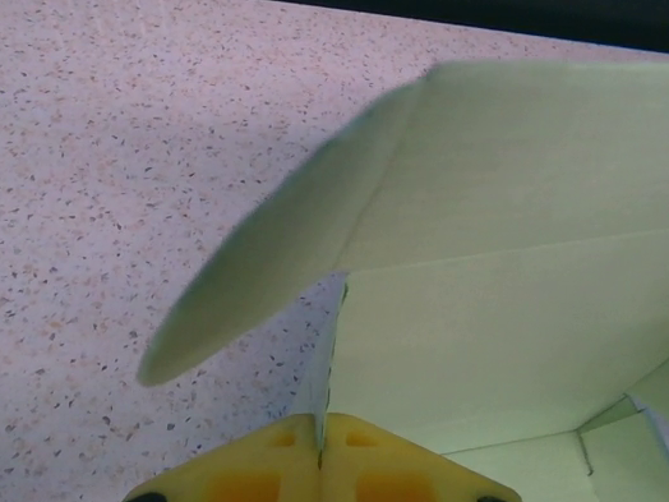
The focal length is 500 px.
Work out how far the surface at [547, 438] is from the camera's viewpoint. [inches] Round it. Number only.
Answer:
8
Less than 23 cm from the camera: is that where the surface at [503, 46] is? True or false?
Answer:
false
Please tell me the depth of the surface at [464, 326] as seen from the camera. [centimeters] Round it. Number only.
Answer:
11
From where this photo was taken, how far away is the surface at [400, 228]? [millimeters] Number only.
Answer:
79
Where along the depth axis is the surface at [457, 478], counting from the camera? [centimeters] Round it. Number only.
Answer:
7
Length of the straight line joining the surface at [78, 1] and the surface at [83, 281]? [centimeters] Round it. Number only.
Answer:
23
